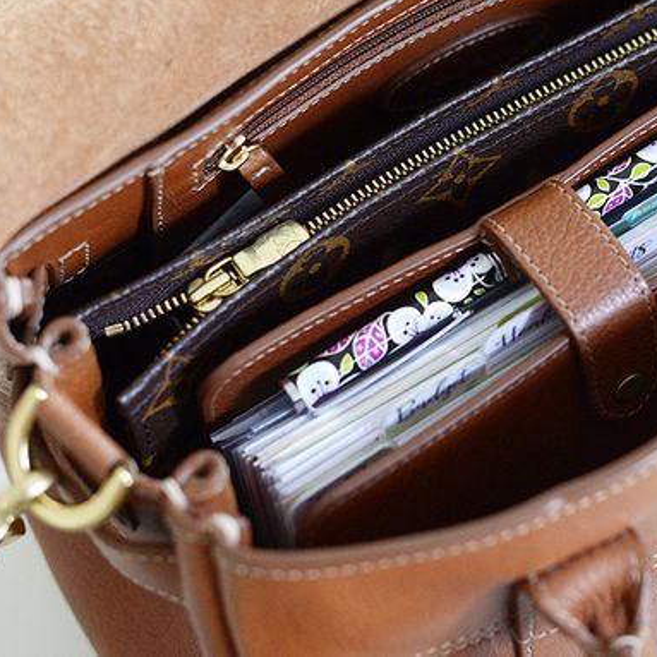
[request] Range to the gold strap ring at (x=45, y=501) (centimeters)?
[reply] That's 50.9 cm.
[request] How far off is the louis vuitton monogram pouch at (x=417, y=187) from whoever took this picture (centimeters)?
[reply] Estimated at 57.8 cm.
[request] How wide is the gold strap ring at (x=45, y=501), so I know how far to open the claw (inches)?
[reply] It measures about 1.3 in.
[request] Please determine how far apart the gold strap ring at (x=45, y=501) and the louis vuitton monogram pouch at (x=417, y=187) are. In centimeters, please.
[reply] 13.5 cm
